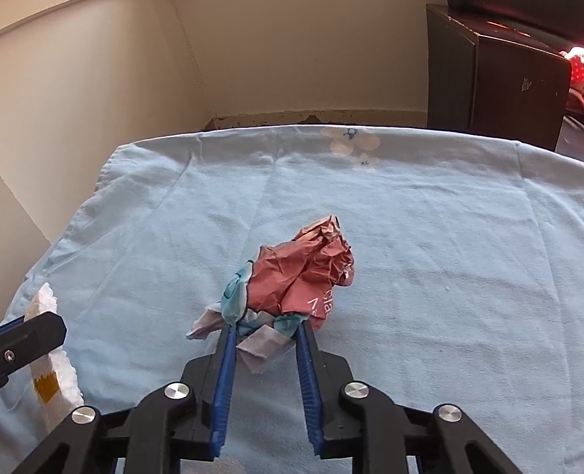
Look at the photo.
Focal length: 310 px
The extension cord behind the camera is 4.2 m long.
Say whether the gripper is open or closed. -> It is open.
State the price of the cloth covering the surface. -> Can't tell from the photo.
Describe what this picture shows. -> A black robotic gripper reaches toward a crumpled red, blue and white wrapper on a light blue cloth, with a whitish crumpled item at the left edge and a dark boxy object in the background.
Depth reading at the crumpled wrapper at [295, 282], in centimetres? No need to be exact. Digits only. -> 13
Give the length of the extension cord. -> 4.2 m
